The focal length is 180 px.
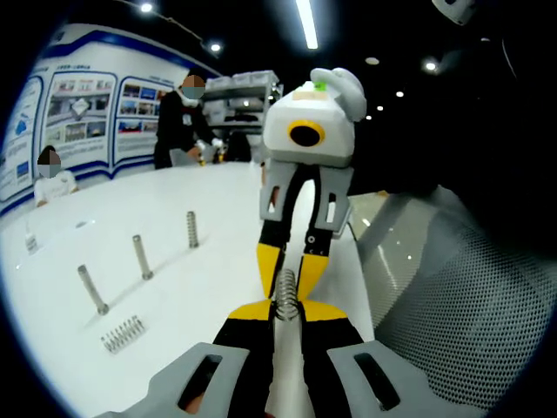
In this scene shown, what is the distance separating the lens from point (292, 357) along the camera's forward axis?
0.123m

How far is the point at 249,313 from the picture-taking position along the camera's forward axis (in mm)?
88

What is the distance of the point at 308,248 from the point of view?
0.480ft

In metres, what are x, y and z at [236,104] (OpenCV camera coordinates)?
(-0.913, -2.151, 3.112)

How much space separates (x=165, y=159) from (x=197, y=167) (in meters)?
0.317

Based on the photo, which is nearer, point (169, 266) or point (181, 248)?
point (169, 266)

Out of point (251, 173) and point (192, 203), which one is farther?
point (251, 173)

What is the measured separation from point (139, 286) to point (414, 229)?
0.389 meters

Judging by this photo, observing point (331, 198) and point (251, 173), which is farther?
point (251, 173)

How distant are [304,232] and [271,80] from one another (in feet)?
7.549

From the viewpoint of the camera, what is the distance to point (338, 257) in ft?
0.951

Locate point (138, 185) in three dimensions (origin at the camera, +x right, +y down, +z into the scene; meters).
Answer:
(-0.616, -0.120, 0.609)

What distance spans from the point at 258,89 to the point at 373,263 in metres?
2.486

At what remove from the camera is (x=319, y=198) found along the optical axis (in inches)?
6.22

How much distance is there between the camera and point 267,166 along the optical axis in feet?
0.572

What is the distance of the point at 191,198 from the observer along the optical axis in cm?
50.0

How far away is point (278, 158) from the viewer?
0.164m
